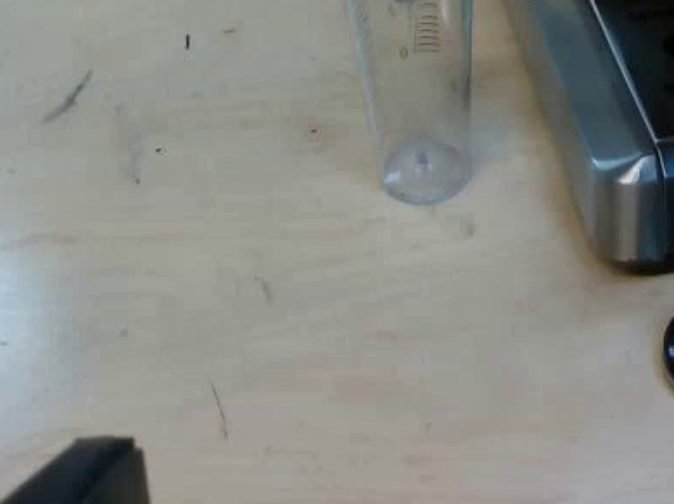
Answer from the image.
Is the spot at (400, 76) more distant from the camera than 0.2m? Yep.
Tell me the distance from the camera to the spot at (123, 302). Around 0.437m.
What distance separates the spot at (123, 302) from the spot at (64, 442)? Around 0.066m.
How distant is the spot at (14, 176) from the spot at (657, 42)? Around 0.292m.
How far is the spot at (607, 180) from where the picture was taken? Around 0.385m.
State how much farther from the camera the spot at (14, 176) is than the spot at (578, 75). Around 0.077m.
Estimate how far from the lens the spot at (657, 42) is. Around 0.422m.
